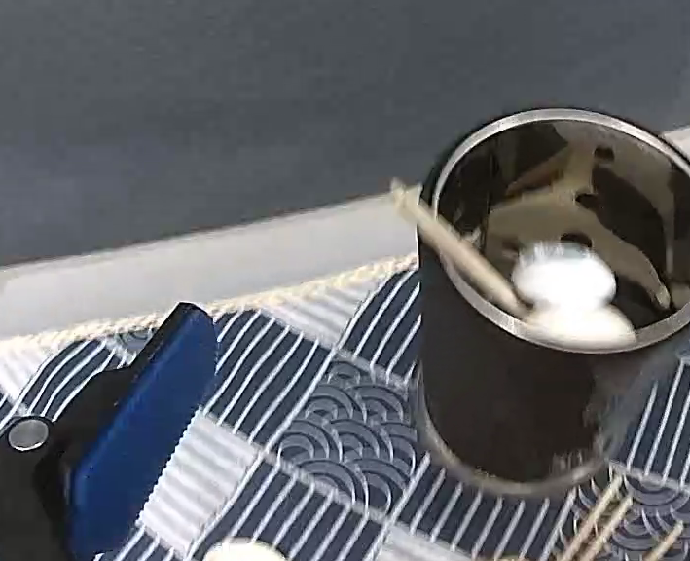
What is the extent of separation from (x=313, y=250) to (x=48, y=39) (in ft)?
0.668

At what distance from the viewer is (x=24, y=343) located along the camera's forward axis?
36.1cm

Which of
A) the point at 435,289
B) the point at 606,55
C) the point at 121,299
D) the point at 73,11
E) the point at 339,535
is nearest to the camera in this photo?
the point at 435,289

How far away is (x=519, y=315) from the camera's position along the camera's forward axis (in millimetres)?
176

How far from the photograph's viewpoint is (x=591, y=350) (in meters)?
0.153

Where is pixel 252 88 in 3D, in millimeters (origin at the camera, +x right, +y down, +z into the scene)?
(-50, -97, 297)

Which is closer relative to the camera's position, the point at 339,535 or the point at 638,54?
the point at 339,535

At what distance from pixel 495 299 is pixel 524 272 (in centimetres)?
3.0

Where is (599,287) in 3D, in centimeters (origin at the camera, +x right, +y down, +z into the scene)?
(8.3, 0.5, 18.7)

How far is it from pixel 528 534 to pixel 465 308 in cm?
16.6

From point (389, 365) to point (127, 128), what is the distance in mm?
192

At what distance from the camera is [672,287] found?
18.9 cm

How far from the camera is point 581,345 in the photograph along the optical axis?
6.06 inches

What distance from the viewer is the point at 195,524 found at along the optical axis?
292mm

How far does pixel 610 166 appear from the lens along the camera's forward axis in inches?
8.27

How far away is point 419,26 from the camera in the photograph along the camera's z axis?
0.917 ft

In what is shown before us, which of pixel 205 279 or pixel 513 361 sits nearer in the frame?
pixel 513 361
